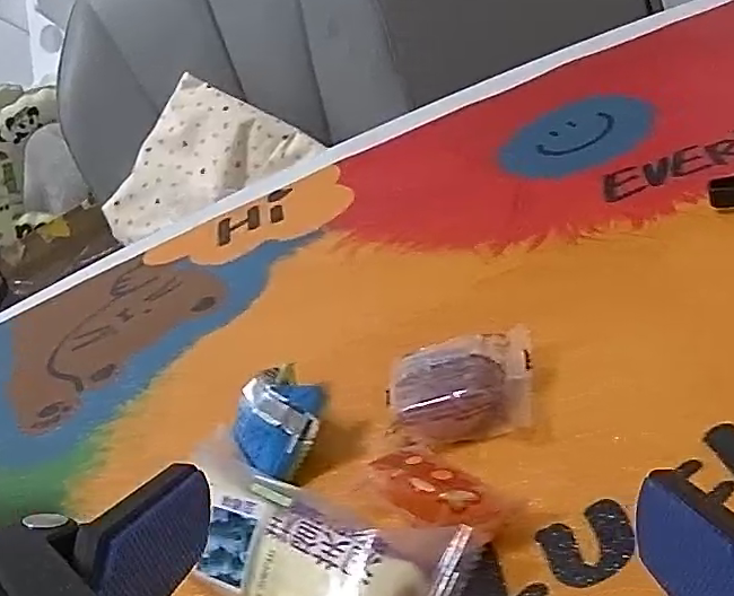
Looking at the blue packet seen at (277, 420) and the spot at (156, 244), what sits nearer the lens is the blue packet seen at (277, 420).
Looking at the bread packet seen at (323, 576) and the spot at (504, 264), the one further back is the spot at (504, 264).
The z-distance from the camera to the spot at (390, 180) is 0.531 metres.
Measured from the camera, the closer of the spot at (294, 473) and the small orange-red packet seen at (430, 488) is the small orange-red packet seen at (430, 488).
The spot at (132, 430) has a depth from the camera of 0.425 metres.
